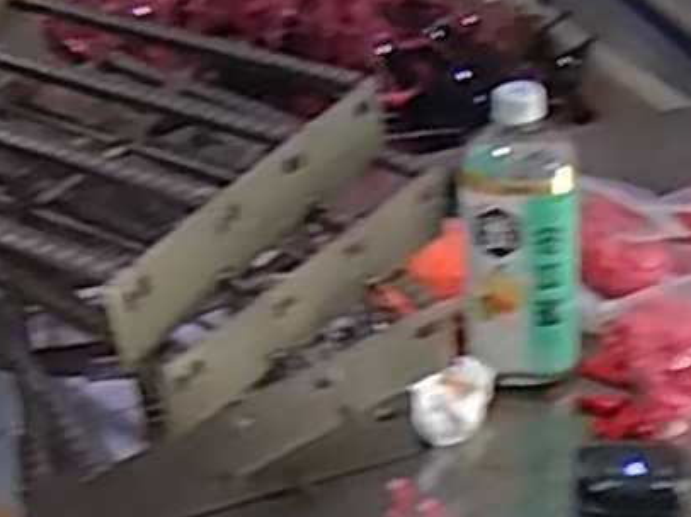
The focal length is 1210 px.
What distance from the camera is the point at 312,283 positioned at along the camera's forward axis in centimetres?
73.6

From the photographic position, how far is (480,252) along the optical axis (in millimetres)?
822

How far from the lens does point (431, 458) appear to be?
843 millimetres

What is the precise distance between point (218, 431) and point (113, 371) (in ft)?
0.68

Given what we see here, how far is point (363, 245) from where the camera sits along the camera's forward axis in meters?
0.76

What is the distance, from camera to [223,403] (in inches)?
27.87

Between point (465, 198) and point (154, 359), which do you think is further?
point (465, 198)

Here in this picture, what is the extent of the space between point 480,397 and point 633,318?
13.7 cm

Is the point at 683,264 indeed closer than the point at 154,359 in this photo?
No

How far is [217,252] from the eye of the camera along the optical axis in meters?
0.69

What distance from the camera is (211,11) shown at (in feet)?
4.46

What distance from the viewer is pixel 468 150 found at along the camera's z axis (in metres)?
0.83

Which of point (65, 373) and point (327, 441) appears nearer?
point (327, 441)

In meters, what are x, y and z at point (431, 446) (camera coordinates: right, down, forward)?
(0.060, 0.130, 0.836)

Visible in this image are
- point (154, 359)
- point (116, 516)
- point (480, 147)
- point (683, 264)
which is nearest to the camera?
point (154, 359)

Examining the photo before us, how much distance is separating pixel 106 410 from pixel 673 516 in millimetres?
407

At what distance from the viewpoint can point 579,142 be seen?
4.196 ft

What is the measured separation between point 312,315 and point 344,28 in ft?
2.08

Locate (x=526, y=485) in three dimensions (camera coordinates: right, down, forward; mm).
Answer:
(132, 166, 872)

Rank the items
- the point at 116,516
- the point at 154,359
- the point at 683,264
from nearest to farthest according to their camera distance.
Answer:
1. the point at 154,359
2. the point at 116,516
3. the point at 683,264

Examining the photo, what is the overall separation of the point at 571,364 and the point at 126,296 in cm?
36.0

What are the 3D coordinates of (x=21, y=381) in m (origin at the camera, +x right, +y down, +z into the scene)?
(-0.196, 0.075, 0.778)

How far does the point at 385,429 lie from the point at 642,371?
195 mm
